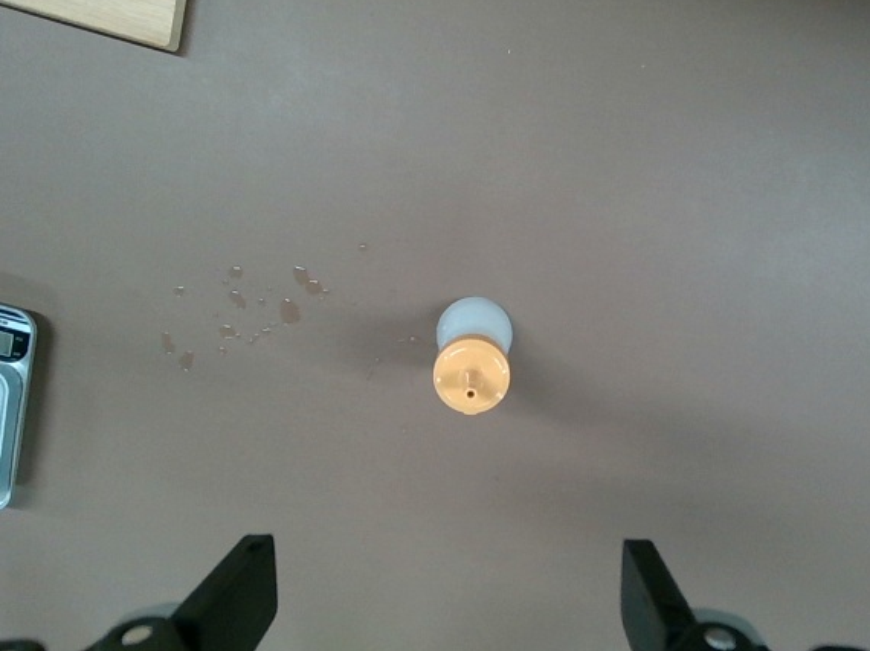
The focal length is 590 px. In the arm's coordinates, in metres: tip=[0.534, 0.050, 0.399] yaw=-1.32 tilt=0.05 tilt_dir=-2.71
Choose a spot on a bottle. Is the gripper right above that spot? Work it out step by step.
Bottle: pixel (470, 359)
Where the gripper would land: (469, 366)
Offset right in the picture ≈ 0.000 m
Offset up in the picture ≈ 0.005 m
Picture right, in the arm's axes = (cos(yaw), sin(yaw)) = (cos(-1.32), sin(-1.32)) = (0.248, -0.969)
Picture up, in the arm's axes = (-sin(yaw), cos(yaw)) = (0.969, 0.248)
Move = offset right × picture right + offset up × picture up = 0.000 × (0.248, -0.969) + 0.005 × (0.969, 0.248) = (0.005, 0.001) m
New position = tip + move = (0.534, 0.050) + (0.005, 0.001) = (0.539, 0.051) m
Length of the move = √(0.005² + 0.001²) = 0.005 m
Lined up (within 0.02 m)? 0.005 < 0.02, so yes
